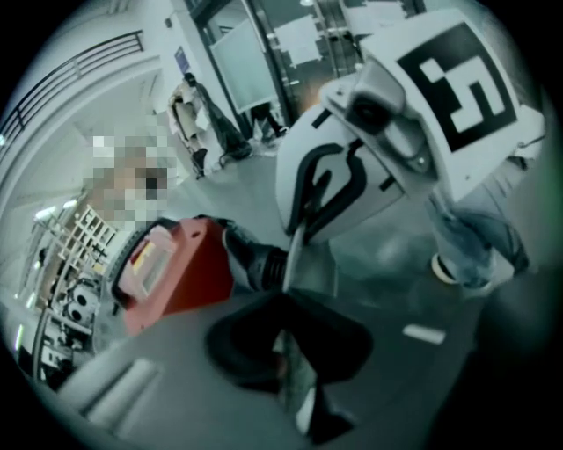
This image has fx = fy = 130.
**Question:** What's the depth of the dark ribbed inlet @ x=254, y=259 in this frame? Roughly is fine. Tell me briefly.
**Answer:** Maybe 15 cm.

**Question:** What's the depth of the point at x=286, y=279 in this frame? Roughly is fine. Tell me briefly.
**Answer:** Maybe 11 cm.

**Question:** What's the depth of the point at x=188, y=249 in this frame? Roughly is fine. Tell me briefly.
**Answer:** Maybe 13 cm.

